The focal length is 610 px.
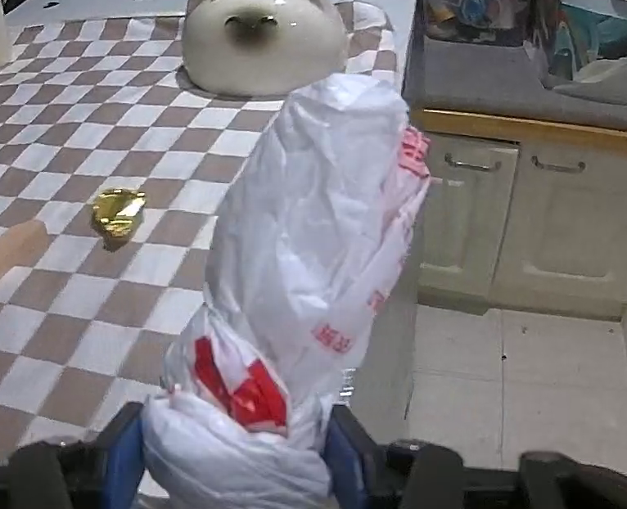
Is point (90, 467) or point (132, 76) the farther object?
point (132, 76)

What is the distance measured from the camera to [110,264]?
43.3 cm

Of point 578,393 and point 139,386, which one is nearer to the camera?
point 139,386

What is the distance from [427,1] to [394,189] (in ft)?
3.802

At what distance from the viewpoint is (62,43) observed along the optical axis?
0.750 m

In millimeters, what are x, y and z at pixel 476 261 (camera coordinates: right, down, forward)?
(349, 14, 1269)

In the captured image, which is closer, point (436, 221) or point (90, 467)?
point (90, 467)

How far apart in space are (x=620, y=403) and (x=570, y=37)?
2.462ft

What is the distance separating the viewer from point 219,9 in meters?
0.568

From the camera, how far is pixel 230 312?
0.130 m

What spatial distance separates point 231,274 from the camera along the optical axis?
13.0cm

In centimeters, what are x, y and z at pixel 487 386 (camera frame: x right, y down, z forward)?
(36.8, 27.2, 122.1)

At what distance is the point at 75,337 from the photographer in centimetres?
38.3

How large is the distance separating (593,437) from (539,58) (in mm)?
751

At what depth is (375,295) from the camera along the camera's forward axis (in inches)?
5.27

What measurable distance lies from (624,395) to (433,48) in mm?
833

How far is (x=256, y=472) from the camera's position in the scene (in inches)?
4.69
